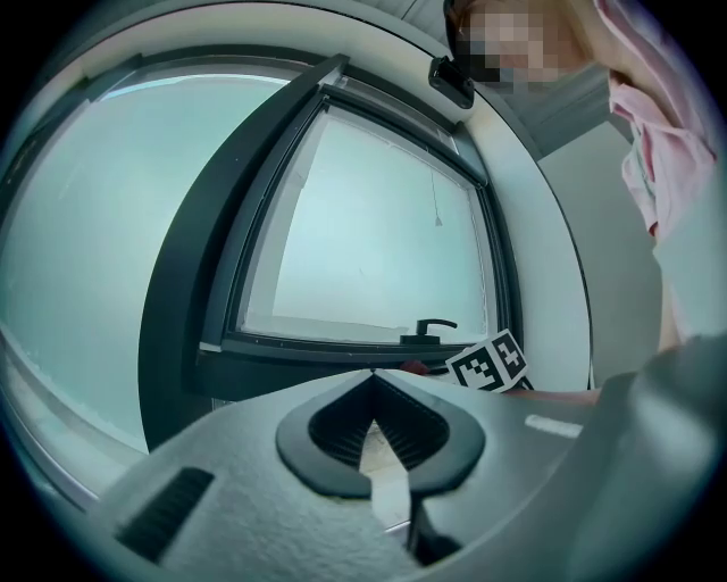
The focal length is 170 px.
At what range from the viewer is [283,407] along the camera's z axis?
6.3 cm

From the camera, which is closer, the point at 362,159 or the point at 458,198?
the point at 362,159

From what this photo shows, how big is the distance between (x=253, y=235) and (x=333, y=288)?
0.613 feet

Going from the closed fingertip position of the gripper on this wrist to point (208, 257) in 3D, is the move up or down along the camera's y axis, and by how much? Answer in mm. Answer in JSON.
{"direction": "up", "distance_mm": 98}

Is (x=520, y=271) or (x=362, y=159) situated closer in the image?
(x=362, y=159)

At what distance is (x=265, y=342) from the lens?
236mm

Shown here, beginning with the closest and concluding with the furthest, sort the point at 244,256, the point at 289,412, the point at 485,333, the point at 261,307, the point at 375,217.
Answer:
the point at 289,412 < the point at 244,256 < the point at 261,307 < the point at 375,217 < the point at 485,333

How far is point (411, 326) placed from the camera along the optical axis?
1.406 ft

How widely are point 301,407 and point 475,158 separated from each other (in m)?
1.250

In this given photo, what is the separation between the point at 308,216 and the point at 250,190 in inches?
5.73

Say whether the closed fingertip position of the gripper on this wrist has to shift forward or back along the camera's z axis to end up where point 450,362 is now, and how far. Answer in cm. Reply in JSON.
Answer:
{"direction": "forward", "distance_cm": 9.5}

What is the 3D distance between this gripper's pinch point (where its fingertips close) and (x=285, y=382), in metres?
0.200

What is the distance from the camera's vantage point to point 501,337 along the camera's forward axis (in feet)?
0.603

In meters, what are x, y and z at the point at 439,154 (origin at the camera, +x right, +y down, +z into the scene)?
(0.299, -0.562, 0.575)

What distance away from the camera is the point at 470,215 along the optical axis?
27.89 inches

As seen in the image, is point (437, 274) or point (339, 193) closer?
point (339, 193)

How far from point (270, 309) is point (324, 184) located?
1.119 feet

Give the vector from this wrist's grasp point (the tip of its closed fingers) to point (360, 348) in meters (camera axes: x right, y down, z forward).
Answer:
(-0.019, 0.053, 0.189)

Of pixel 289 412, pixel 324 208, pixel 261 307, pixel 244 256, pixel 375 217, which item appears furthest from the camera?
pixel 375 217

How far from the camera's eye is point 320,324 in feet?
1.116

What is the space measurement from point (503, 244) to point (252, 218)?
2.801ft

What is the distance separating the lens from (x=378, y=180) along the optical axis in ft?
1.622

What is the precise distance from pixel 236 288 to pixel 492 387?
1.234ft

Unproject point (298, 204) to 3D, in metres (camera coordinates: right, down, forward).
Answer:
(-0.163, -0.202, 0.368)

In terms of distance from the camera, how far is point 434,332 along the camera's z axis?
0.461m

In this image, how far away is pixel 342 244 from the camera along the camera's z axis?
39.6 centimetres

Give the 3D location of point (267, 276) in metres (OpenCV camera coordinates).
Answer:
(-0.197, -0.024, 0.313)
